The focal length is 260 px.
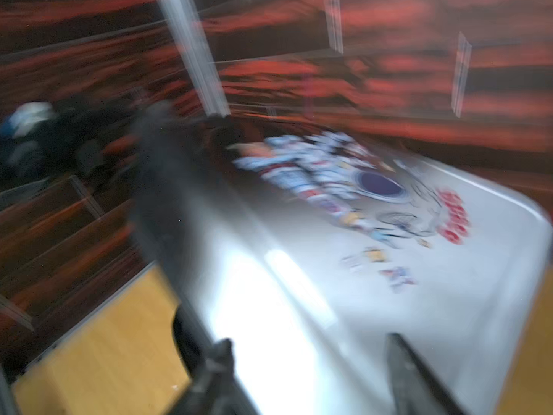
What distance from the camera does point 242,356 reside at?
0.394ft

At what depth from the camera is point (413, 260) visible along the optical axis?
0.510 ft

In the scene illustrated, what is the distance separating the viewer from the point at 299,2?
497 mm

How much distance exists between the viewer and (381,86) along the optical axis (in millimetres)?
483

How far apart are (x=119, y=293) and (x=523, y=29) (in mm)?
948

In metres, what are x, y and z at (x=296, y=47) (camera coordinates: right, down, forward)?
(0.045, -0.327, 0.557)

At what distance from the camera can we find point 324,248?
0.507 ft

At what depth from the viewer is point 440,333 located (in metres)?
0.125

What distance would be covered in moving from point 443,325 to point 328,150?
6.39 inches

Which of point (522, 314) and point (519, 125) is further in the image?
point (519, 125)

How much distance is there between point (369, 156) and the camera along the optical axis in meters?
0.246

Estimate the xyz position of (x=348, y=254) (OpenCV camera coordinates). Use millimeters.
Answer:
(45, 26, 154)

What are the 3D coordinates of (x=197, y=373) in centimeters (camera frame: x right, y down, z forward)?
(-2.4, 4.8, 8.3)

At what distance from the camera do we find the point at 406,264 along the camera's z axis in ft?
0.504

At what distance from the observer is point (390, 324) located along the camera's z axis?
12.5cm

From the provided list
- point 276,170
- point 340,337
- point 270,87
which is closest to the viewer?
point 340,337

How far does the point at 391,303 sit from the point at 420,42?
44.6 centimetres

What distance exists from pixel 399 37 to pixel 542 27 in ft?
0.622

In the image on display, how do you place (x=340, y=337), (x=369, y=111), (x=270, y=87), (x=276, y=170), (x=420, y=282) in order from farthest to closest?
(x=270, y=87), (x=369, y=111), (x=276, y=170), (x=420, y=282), (x=340, y=337)

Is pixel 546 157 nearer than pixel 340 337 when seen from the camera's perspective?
No

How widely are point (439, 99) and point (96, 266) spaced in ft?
2.794

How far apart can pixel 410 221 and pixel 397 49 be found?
0.389 meters

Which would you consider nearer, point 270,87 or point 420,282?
point 420,282
